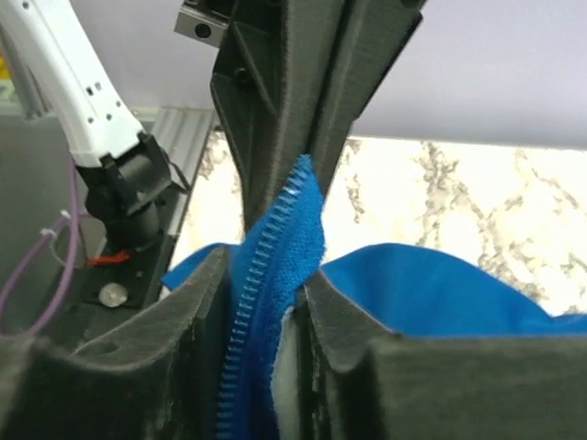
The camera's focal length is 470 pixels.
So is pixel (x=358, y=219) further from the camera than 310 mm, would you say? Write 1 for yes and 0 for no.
1
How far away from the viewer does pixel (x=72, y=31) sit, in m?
around 0.41 m
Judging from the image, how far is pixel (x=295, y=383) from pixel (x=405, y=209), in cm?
around 55 cm
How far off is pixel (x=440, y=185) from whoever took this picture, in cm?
around 67 cm
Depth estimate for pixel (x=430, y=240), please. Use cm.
around 59 cm
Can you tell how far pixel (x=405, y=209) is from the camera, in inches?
around 25 in
